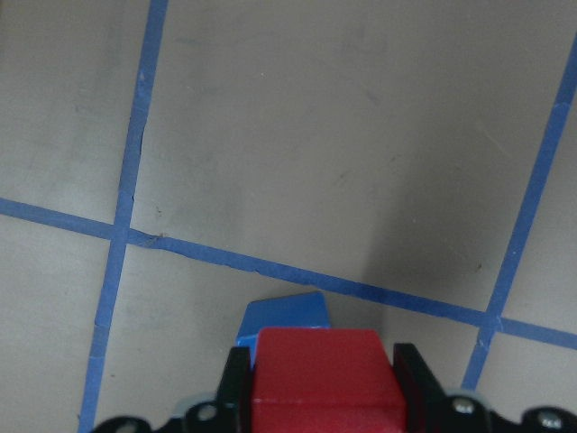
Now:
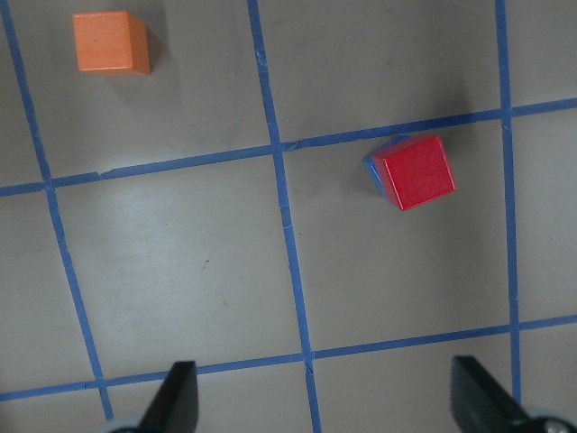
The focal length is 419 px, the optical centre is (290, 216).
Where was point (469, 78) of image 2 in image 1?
[456, 249]
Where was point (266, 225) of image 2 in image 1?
[64, 342]
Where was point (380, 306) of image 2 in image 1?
out of view
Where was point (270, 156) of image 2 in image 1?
[107, 242]
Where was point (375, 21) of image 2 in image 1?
[346, 104]
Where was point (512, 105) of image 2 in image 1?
[503, 315]
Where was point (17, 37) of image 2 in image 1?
out of view
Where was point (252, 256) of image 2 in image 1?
[27, 379]
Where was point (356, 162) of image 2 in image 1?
[238, 304]
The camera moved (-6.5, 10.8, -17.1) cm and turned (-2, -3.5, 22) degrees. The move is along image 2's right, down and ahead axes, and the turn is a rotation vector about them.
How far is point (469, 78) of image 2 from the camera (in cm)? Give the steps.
Same point in image 1: (456, 249)
Lens distortion: small
With the camera's turn undone = (456, 249) rotated by (2, 3.5, -22) degrees = (483, 164)
Shift in y = 164 − 78 = 86 px
Pixels from centre = 164 − 216 = -52 px
Depth = (focal length × move down − pixels from centre × move ahead) ÷ shift = (419 × 10.8 − (-52) × (-17.1)) ÷ 86 = (4525.2 − 889.2) ÷ 86 = 3636 ÷ 86 = 42.3 cm
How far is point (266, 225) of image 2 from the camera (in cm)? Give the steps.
Same point in image 1: (64, 342)
Lens distortion: small
With the camera's turn undone = (64, 342) rotated by (2, 3.5, -22) degrees = (156, 391)
Shift in y = 391 − 225 = 166 px
Pixels from centre = 391 − 216 = 175 px
Depth = (focal length × move down − pixels from centre × move ahead) ÷ shift = (419 × 10.8 − 175 × (-17.1)) ÷ 166 = (4525.2 − (-2992.5)) ÷ 166 = 7517.7 ÷ 166 = 45.3 cm
